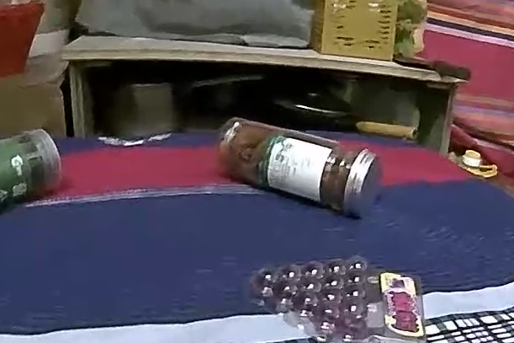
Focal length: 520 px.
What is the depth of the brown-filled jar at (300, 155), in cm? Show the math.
Actual size ≈ 5.5 cm
Opposite edges: (291, 194), (306, 134)
Size in pixels = √((306 - 291)² + (194 - 134)²) = 62 px
Depth = focal length × actual size / size in pixels = 520 × 5.5 / 62 = 46.1 cm
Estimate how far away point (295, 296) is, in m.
0.32
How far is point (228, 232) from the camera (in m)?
0.41
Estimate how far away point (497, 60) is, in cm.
130.1
